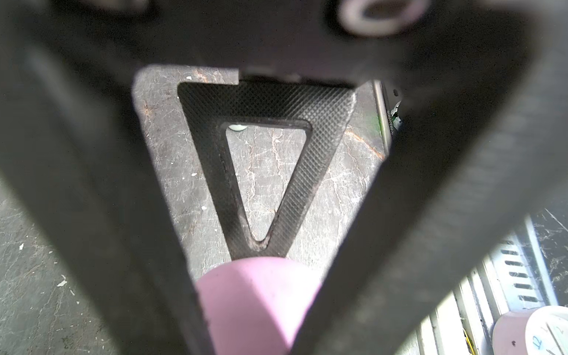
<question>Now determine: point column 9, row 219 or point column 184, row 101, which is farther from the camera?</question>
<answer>That's point column 9, row 219.</answer>
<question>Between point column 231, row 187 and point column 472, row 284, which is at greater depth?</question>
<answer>It would be point column 472, row 284.</answer>
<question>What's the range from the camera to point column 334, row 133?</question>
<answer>About 9.1 centimeters.</answer>
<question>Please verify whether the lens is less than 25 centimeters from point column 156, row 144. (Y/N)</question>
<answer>N</answer>
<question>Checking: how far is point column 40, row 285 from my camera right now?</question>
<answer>About 24.6 centimeters from the camera.</answer>
